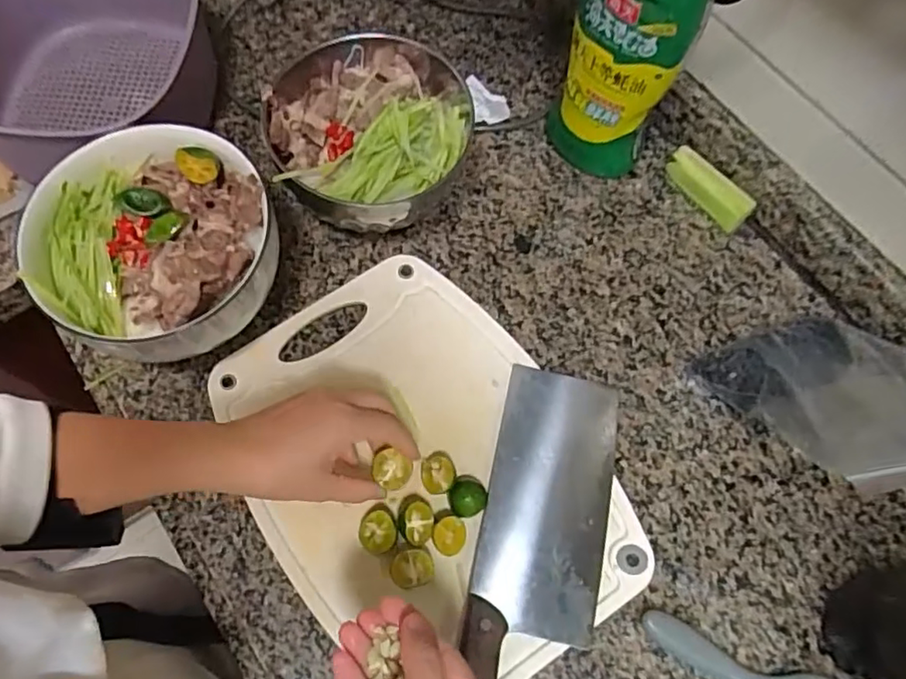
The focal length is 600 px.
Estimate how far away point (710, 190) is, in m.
0.539
